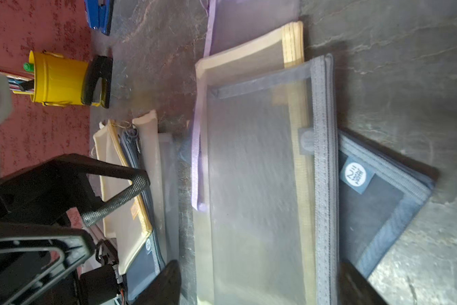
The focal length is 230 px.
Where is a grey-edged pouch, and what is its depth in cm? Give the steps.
Position in the image: (385, 191)
Edges: (339, 249), (388, 157)
Size in the image = √((388 − 339)² + (249 − 157)²) = 104 px
True size ≈ 7.5 cm
Distance = focal length × true size ÷ size in the image = 230 × 7.5 ÷ 104 = 16.6 cm
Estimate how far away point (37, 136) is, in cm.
57.5
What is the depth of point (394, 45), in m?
0.152
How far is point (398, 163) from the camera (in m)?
0.147
